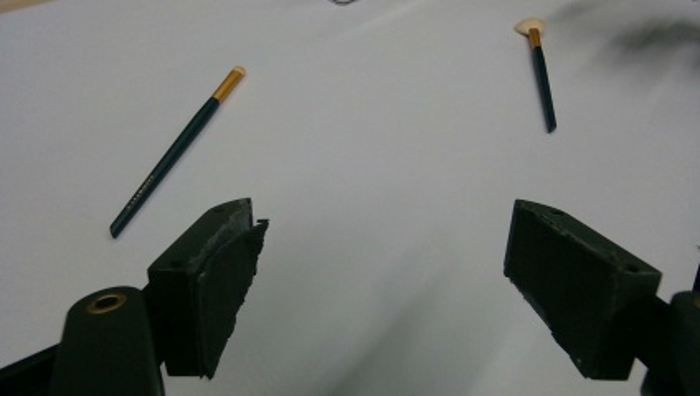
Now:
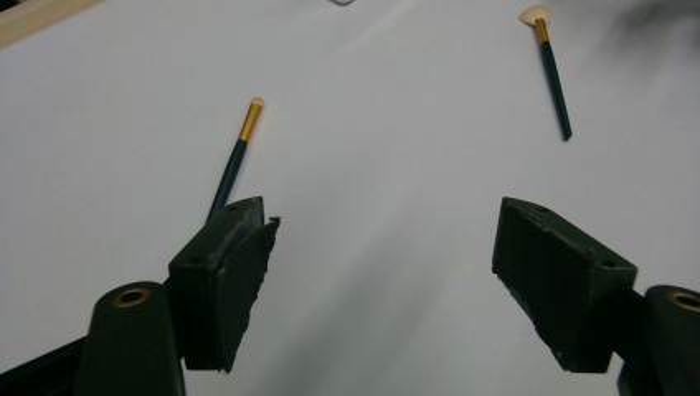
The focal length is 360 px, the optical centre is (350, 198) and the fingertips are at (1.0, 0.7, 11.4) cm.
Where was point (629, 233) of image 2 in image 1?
[613, 224]
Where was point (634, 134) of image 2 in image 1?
[625, 134]
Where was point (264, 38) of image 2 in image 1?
[260, 23]
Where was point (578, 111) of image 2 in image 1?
[565, 107]
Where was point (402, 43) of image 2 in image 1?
[394, 39]
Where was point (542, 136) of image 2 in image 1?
[527, 129]
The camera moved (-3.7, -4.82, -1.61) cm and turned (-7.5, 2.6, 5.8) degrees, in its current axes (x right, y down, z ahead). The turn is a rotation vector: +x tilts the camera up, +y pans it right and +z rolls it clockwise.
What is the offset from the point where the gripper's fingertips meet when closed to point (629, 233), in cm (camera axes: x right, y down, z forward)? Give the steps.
In image 1: (613, 224)
Lens distortion: small
Without the rotation = (613, 224) rotated by (7.5, -2.6, -5.8) degrees = (589, 152)
Parallax in y = 152 - 233 = -81 px
Pixels from centre = 152 - 198 = -46 px
Depth = (focal length * move down - pixels from centre * move ahead) / parallax = (360 * (-4.82) - (-46) * (-1.61)) / (-81) = (-1735.2 - 74.06) / (-81) = -1809.26 / (-81) = 22.3 cm
Right of the camera ≈ 17.5 cm
Down from the camera ≈ 2.2 cm
From the fingertips = (right, down, depth) - fingertips = (17.5, 2.2, 22.3) - (1.0, 0.7, 11.4) = (16.5, 1.5, 10.9) cm
Would the fingertips close on that exact spot? no
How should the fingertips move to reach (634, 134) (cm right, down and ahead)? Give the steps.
In image 1: (625, 134)
Lens distortion: small
Without the rotation = (625, 134) rotated by (7.5, -2.6, -5.8) degrees = (599, 60)
Parallax in y = 60 - 134 = -74 px
Pixels from centre = 60 - 198 = -138 px
Depth = (focal length * move down - pixels from centre * move ahead) / parallax = (360 * (-4.82) - (-138) * (-1.61)) / (-74) = (-1735.2 - 222.18) / (-74) = -1957.38 / (-74) = 26.5 cm
Right of the camera ≈ 21.2 cm
Down from the camera ≈ -4.8 cm
From the fingertips = (right, down, depth) - fingertips = (21.2, -4.8, 26.5) - (1.0, 0.7, 11.4) = (20.2, -5.5, 15.1) cm
Would the fingertips close on that exact spot? no
